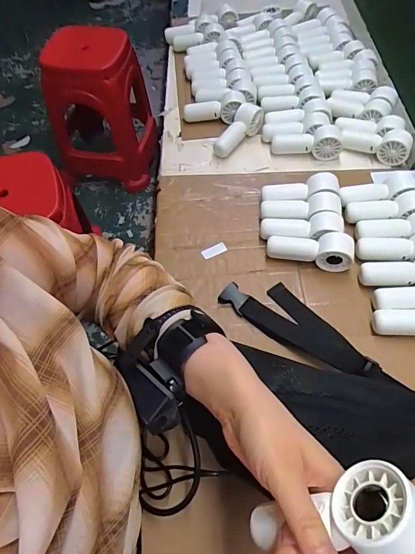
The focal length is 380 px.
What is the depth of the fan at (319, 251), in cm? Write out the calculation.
Edge pixels: (266, 252), (354, 252)
Physical span ≈ 11.8 cm
Span in pixels = 354 − 266 = 88 px
Depth = focal length × physical span ÷ span in pixels = 380 × 11.8 ÷ 88 = 51.0 cm
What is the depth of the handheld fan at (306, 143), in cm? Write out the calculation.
Edge pixels: (271, 152), (341, 136)
Physical span ≈ 11.9 cm
Span in pixels = √((341 − 271)² + (152 − 136)²) = 72 px
Depth = focal length × physical span ÷ span in pixels = 380 × 11.9 ÷ 72 = 62.8 cm
